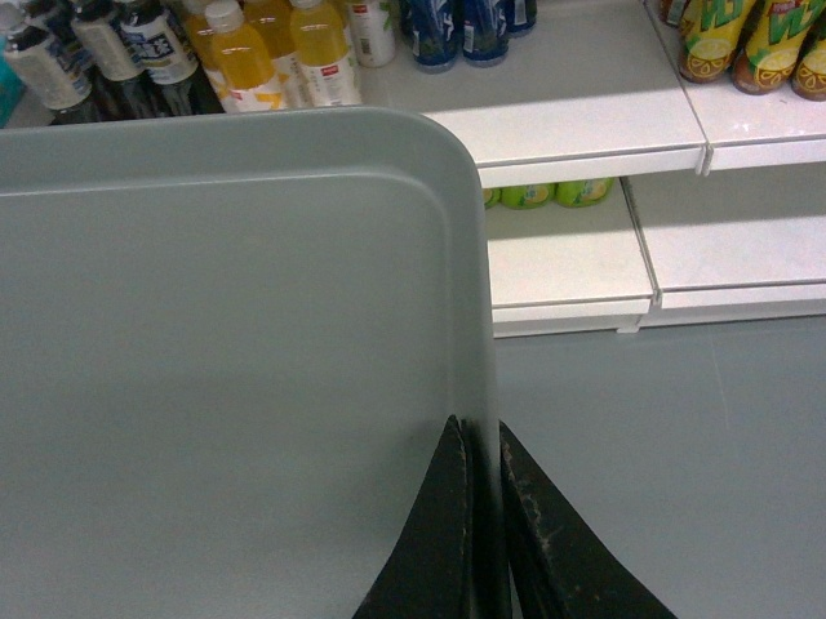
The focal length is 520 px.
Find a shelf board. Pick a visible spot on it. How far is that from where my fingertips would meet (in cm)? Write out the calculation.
Where the fingertips would meet: at (469, 435), depth ≈ 10.1 cm
Shelf board: at (569, 271), depth ≈ 88.3 cm
Ahead = object depth − fingertip depth = 88.3 − 10.1 = 78.2 cm
Right of the fingertips ≈ 24.2 cm
Down from the fingertips ≈ -10.3 cm
Distance = √(ahead² + right² + down²) = √(78.2² + 24.2² + (-10.3)²) = 82.5 cm
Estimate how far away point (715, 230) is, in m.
0.884
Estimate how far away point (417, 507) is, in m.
0.073
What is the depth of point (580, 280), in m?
0.872
